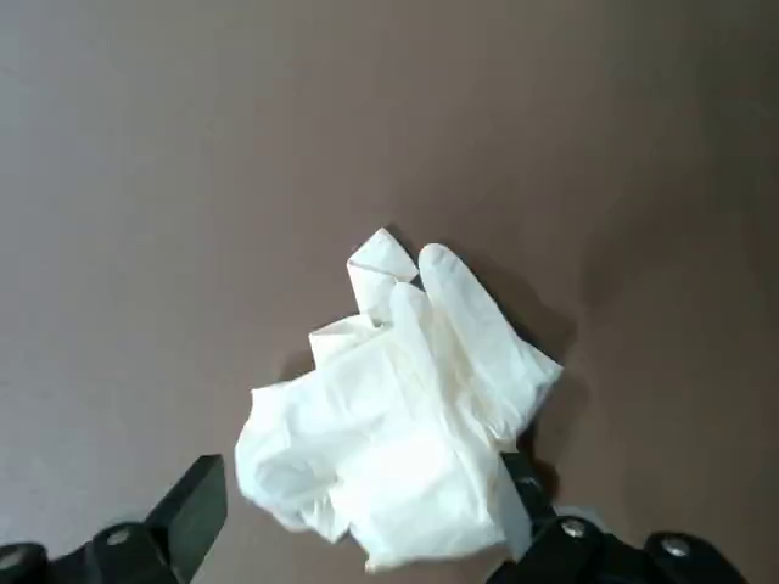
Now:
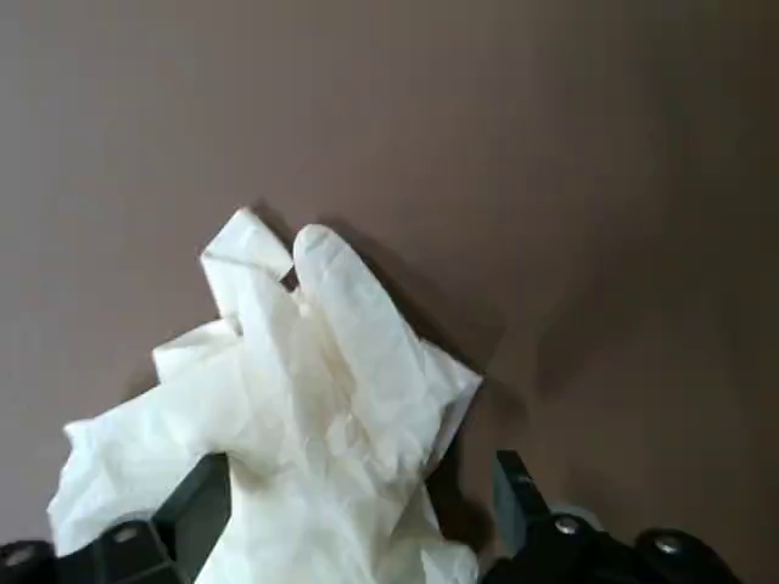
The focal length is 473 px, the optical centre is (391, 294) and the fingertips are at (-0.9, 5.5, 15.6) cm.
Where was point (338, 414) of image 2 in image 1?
[465, 388]
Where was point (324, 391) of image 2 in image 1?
[454, 371]
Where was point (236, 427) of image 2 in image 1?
[388, 397]
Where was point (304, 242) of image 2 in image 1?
[429, 257]
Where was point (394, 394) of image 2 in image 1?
[501, 376]
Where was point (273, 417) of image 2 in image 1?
[413, 390]
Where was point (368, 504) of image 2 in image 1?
[486, 455]
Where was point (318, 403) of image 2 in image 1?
[451, 380]
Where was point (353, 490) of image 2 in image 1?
[476, 445]
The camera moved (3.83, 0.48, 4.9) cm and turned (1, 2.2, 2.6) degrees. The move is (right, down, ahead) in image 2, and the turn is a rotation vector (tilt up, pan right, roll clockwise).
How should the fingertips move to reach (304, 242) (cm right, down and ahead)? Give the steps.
Match in image 1: (429, 257)
Lens distortion: small
Corrected for the turn = (429, 257) rotated by (-1, -2.2, -2.6) degrees = (409, 264)
Disparity in x = 409 - 304 = 105 px
Pixels from centre = 409 - 391 = 18 px
Depth = (focal length * move right - pixels from centre * move ahead) / disparity = (473 * 3.83 - 18 * 4.9) / 105 = (1811.59 - 88.2) / 105 = 1723.39 / 105 = 16.4 cm
Right of the camera = (x - centre x) * depth / focal length = (304 - 391) * 16.4 / 473 = -3.0 cm
Down from the camera = (y - centre y) * depth / focal length = (242 - 294) * 16.4 / 473 = -1.8 cm
From the fingertips = (right, down, depth) - fingertips = (-3.0, -1.8, 16.4) - (-0.9, 5.5, 15.6) = (-2.1, -7.3, 0.8) cm
If I closed now, would that point be between the fingertips? no
